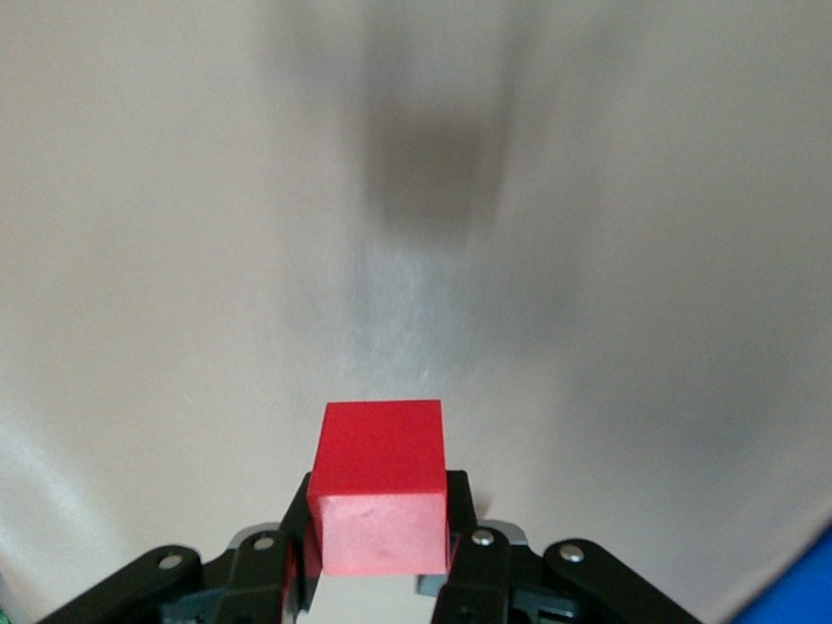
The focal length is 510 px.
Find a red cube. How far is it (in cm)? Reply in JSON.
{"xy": [377, 494], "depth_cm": 12.7}
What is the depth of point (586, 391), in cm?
25.5
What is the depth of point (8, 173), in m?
0.20
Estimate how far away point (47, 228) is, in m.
0.21
